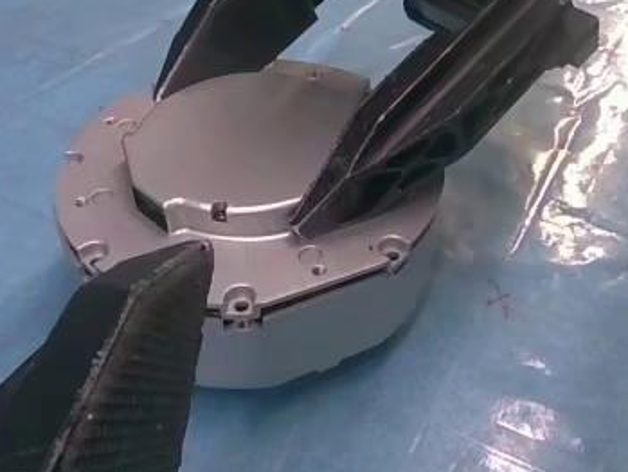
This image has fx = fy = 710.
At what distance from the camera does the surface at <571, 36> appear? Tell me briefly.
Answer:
Around 15.5cm.
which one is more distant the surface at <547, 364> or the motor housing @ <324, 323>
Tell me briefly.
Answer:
The surface at <547, 364> is farther.
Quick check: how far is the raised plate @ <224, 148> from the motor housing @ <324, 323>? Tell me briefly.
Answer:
It comes to 4.7cm.
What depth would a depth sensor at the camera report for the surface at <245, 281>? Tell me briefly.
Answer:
Estimated at 14.2cm.
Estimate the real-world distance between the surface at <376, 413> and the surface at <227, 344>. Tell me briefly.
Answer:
I get 4.3cm.
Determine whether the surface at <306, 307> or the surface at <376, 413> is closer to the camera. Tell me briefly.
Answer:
Closer: the surface at <306, 307>
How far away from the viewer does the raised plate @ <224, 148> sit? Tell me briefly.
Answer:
It's roughly 16.2cm from the lens.
